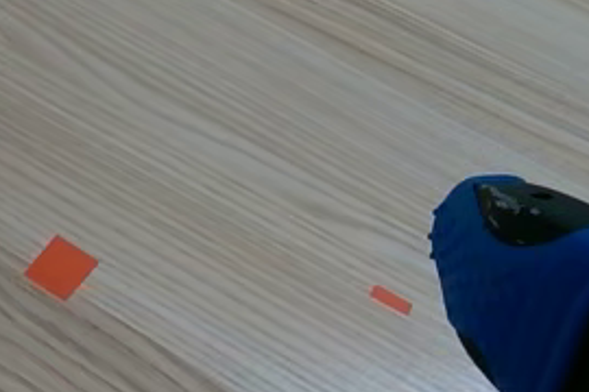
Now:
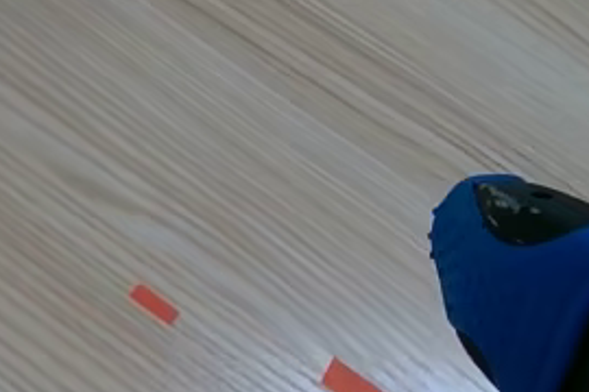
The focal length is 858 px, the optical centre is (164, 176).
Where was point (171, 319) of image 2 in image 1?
[406, 310]
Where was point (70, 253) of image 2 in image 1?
[316, 265]
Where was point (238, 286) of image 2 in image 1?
hidden
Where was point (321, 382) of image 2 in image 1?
hidden
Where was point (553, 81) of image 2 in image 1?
out of view
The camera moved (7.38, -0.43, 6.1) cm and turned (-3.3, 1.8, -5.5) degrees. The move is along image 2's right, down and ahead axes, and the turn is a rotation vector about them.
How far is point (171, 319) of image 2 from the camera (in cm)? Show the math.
Same point in image 1: (406, 310)
Lens distortion: small
Corrected for the turn = (406, 310) rotated by (3.3, -1.8, 5.5) degrees = (364, 280)
Disparity in x = 364 − 171 = 193 px
Pixels from centre = 364 − 164 = 200 px
Depth = (focal length × move right − pixels from centre × move ahead) / disparity = (858 × 7.38 − 200 × 6.1) / 193 = (6332.04 − 1220) / 193 = 5112.04 / 193 = 26.5 cm
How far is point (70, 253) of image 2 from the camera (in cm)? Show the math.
Same point in image 1: (316, 265)
Lens distortion: small
Corrected for the turn = (316, 265) rotated by (3.3, -1.8, 5.5) degrees = (281, 228)
Disparity in x = 281 − 70 = 211 px
Pixels from centre = 281 − 164 = 117 px
Depth = (focal length × move right − pixels from centre × move ahead) / disparity = (858 × 7.38 − 117 × 6.1) / 211 = (6332.04 − 713.7) / 211 = 5618.34 / 211 = 26.6 cm
